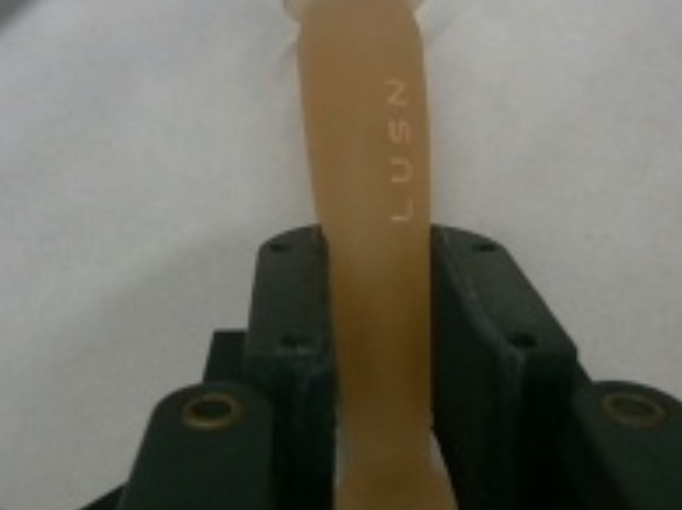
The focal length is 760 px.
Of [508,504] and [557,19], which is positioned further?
[557,19]

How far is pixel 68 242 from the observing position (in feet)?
0.37

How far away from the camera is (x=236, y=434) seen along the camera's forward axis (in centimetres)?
6.4

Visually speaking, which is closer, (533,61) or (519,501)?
(519,501)

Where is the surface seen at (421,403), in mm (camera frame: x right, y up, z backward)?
(9, -17, -86)

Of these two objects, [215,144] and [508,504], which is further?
[215,144]

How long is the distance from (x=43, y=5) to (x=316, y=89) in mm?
55

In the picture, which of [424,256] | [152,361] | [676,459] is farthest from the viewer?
[152,361]

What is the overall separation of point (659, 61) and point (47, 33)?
97 millimetres

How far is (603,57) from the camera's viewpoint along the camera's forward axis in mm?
122

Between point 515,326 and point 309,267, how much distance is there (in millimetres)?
24

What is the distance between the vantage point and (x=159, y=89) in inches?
4.60

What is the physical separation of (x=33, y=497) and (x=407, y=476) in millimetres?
55

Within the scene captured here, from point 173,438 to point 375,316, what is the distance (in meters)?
0.03

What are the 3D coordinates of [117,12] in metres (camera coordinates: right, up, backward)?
(-0.036, 0.039, -0.119)

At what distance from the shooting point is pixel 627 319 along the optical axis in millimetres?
115

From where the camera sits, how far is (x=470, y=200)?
0.12 metres

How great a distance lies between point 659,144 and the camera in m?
0.12

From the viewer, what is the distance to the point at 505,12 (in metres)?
0.12

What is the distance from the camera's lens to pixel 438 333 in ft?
0.28

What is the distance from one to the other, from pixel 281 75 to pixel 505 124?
0.04 m

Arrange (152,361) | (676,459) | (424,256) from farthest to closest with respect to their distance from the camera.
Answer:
(152,361)
(424,256)
(676,459)

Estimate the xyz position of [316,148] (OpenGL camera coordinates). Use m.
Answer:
(-0.003, 0.013, -0.091)
